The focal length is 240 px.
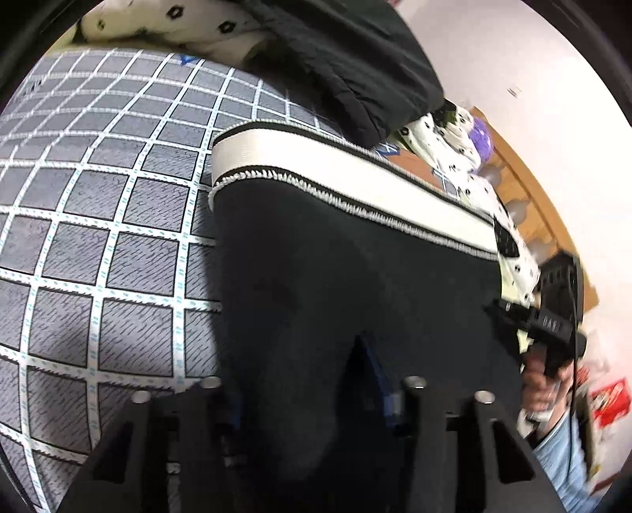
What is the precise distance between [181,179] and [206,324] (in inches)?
3.71

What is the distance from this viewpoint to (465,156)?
2.546 feet

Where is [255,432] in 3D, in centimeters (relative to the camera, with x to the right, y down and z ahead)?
(-2.1, 5.8, 7.5)

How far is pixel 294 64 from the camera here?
23.5 centimetres

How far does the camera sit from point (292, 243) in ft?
0.336

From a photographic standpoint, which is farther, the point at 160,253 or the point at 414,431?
the point at 160,253

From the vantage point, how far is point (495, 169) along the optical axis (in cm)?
97.3

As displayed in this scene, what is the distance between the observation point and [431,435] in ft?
0.165

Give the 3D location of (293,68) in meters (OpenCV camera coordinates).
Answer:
(-0.025, -0.283, 0.244)

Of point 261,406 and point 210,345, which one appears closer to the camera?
point 261,406

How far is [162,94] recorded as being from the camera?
0.506 feet

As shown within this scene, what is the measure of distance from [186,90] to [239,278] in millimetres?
228

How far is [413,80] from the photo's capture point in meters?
0.272

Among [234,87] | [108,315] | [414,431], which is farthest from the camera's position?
[234,87]

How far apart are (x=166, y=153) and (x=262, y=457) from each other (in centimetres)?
18.3

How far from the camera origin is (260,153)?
0.337ft

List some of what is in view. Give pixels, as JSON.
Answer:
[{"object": "grey checked bedspread", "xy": [98, 236]}, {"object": "white knitted waistband", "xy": [355, 181]}]

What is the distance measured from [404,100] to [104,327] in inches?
16.94
